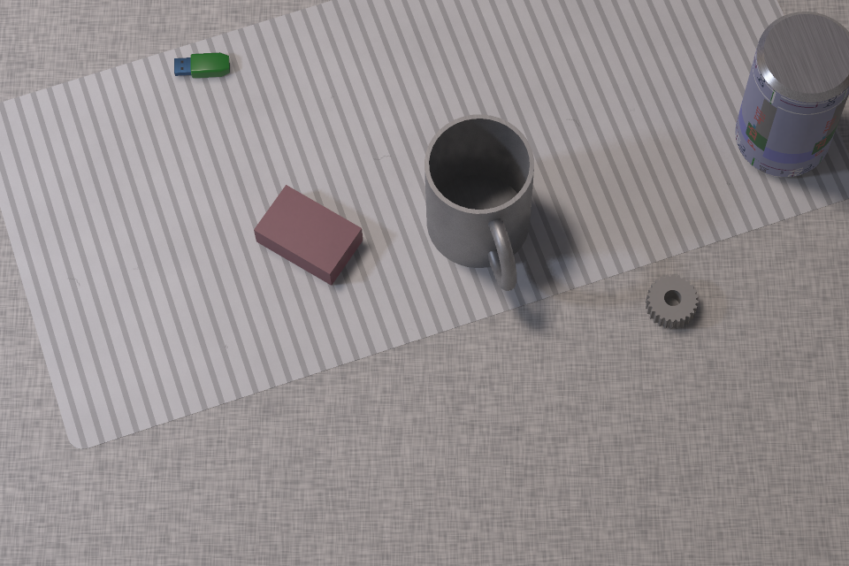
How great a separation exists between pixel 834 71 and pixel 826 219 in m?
0.133

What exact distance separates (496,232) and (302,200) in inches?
5.97

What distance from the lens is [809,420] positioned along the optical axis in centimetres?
137.8

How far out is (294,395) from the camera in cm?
139.0

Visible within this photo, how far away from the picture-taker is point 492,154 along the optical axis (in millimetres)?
1411

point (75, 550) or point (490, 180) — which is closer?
point (75, 550)

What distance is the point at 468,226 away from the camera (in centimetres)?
136.0

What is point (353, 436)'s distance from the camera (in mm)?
1379

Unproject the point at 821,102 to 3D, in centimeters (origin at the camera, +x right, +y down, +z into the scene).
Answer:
(25.4, -11.6, 133.6)

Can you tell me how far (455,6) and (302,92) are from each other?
128 mm

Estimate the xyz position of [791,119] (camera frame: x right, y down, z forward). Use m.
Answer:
(0.240, -0.106, 1.360)

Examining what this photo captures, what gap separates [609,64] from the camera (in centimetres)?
148.0

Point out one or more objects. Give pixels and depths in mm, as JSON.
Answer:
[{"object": "plug", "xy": [202, 65], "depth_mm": 1473}, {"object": "can", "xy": [794, 94], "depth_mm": 1334}]

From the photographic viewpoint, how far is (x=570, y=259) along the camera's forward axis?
1.424 meters

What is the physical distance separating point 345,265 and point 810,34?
346 mm

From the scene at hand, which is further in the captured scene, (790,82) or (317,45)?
(317,45)

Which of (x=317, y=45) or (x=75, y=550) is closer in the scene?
(x=75, y=550)

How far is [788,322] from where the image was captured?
1.405 metres
